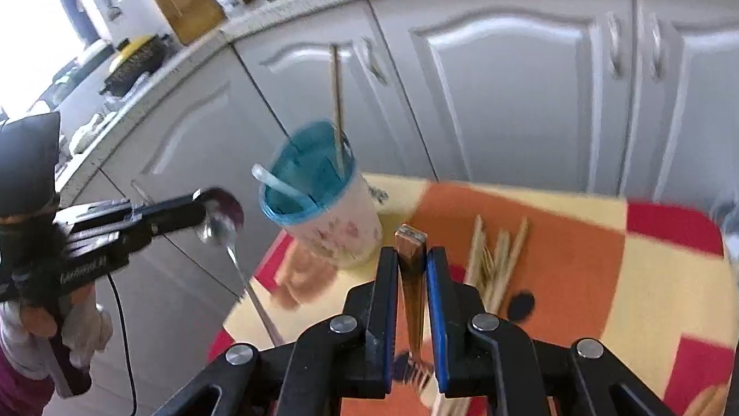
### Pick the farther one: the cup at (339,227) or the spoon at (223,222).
cup

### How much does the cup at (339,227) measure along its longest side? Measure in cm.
16.4

